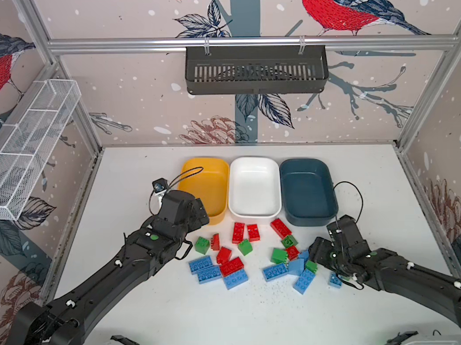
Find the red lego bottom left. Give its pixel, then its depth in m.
(234, 265), 0.908 m
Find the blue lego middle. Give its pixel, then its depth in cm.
(272, 272), 89.2 cm
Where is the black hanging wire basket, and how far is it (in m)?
(219, 70), 1.082 m
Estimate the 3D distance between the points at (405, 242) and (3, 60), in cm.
121.4
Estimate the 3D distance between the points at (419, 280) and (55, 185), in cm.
101.3
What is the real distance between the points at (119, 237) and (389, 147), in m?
1.032
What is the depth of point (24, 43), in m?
0.876
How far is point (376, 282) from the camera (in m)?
0.632
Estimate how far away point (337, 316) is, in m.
0.838
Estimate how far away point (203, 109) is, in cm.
115.9
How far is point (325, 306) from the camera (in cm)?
87.5
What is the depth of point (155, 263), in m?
0.580
